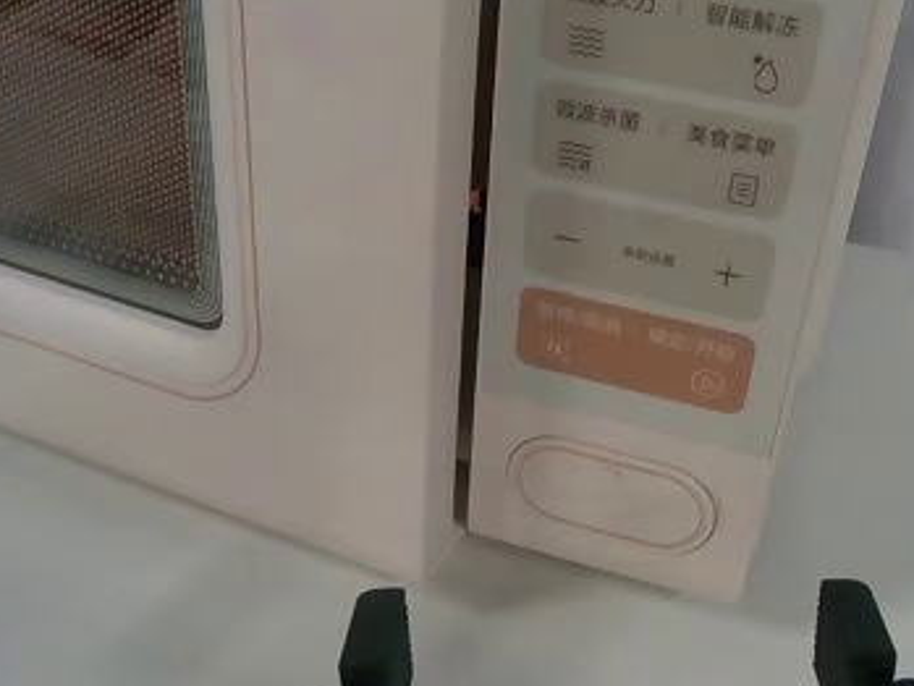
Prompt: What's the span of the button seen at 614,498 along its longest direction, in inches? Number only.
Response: 2

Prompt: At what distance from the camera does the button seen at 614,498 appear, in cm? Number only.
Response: 28

